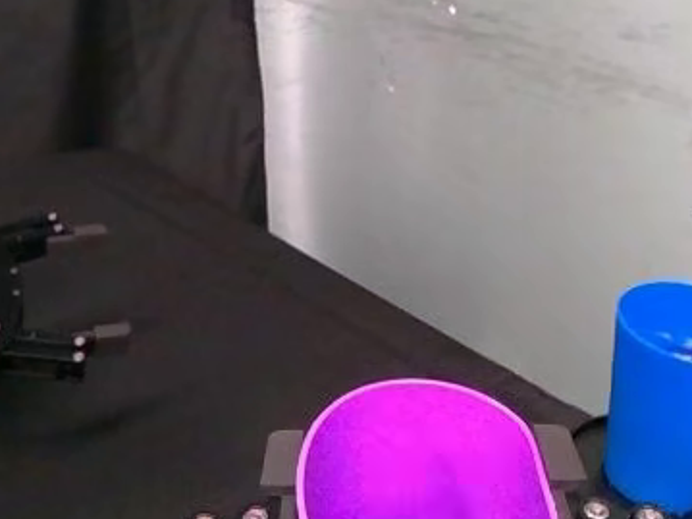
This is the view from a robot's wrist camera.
[INFO] camera distance difference point (413,203) vs point (205,386): 472 millimetres
[INFO] point (452,437) observed depth: 167 millimetres
[INFO] depth reading for point (20,500): 437 millimetres
[INFO] dist point (413,203) to point (205,386): 533 millimetres
[INFO] d(point (37,336), point (20,500)): 103 millimetres
[INFO] point (37,336) camera depth: 403 millimetres
[INFO] d(point (212,12), point (452,437)): 893 millimetres
[INFO] point (212,12) range from camera: 962 millimetres
